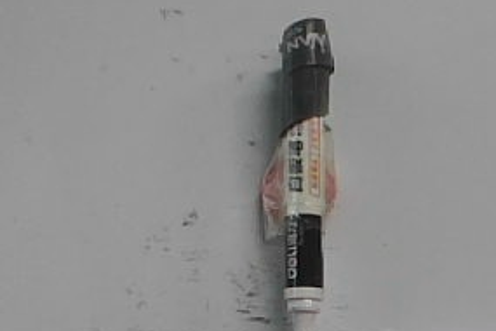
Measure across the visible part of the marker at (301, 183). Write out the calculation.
Real span ~ 2.0 cm
Edges: (282, 183), (333, 183)
Apparent span = 333 - 282 = 51 px
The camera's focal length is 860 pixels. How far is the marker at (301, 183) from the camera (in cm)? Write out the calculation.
Distance = focal length * real span / apparent span = 860 * 2.0 / 51 = 33.7 cm
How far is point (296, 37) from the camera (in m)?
0.34
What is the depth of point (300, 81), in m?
0.33
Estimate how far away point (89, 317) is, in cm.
34.3
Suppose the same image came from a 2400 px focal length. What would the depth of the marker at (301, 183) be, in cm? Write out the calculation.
Distance = focal length * real span / apparent span = 2400 * 2.0 / 51 = 94.1 cm
